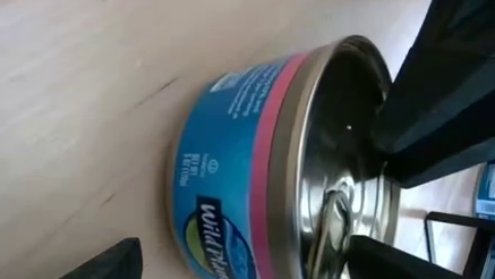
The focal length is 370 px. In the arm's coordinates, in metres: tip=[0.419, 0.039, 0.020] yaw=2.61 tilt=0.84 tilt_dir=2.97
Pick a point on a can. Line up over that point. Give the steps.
Can: pixel (280, 186)
Spot straight below the gripper: (239, 258)
Error right in the image ~ -0.010 m, ignoring height (the point only appears right of the landing spot because of the viewpoint)
Error up in the image ~ 0.022 m
Image right, in the arm's axes = (cos(yaw), sin(yaw)) = (cos(2.61), sin(2.61)) = (-0.862, 0.507)
Image up, in the arm's axes = (-sin(yaw), cos(yaw)) = (-0.507, -0.862)
Move = error right * image right + error up * image up = -0.010 * (-0.862, 0.507) + 0.022 * (-0.507, -0.862) = (-0.003, -0.024) m
Target = tip + move = (0.419, 0.039) + (-0.003, -0.024) = (0.416, 0.015) m
Length of the move = sqrt((-0.003)**2 + (-0.024)**2) = 0.024 m
Lined up before the move (within 0.02 m)? 0.024 >= 0.02, so no
